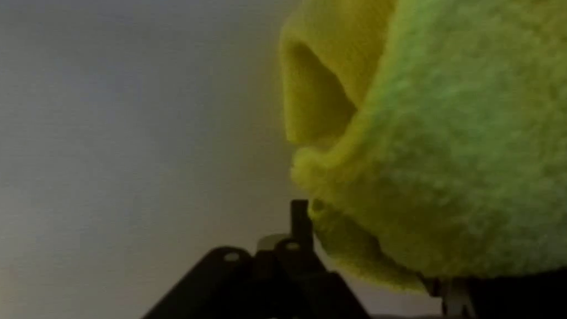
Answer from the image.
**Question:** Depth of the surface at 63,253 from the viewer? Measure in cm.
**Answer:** 22.9

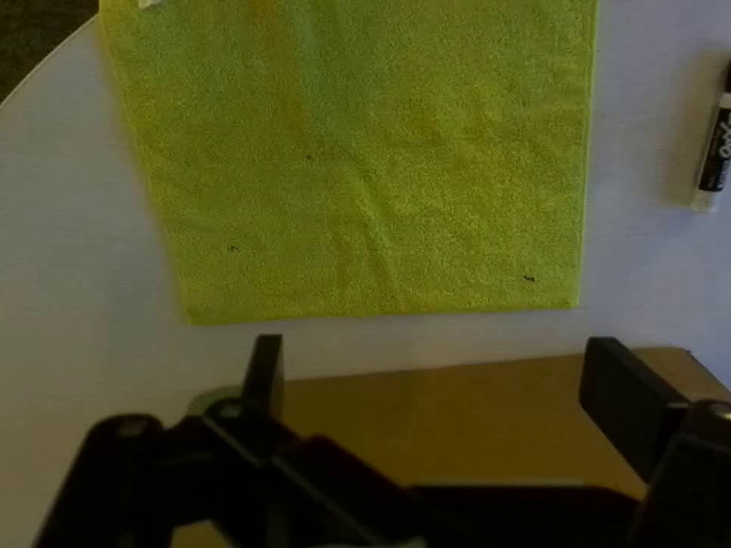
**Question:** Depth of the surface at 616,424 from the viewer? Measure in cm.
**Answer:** 14.6

